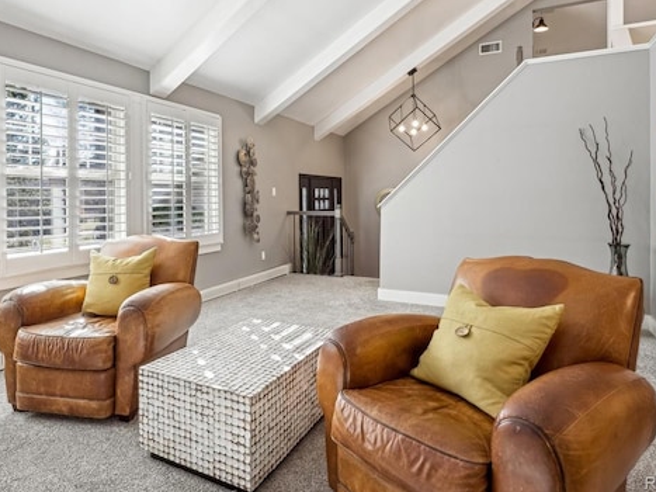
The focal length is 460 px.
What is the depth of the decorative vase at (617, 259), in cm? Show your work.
Edge pixels: (619, 242), (617, 276)
Physical span ≈ 26.9 cm
Span in pixels = √((619 − 617)² + (276 − 242)²) = 34 px
Depth = focal length × physical span ÷ span in pixels = 460 × 26.9 ÷ 34 = 363.9 cm
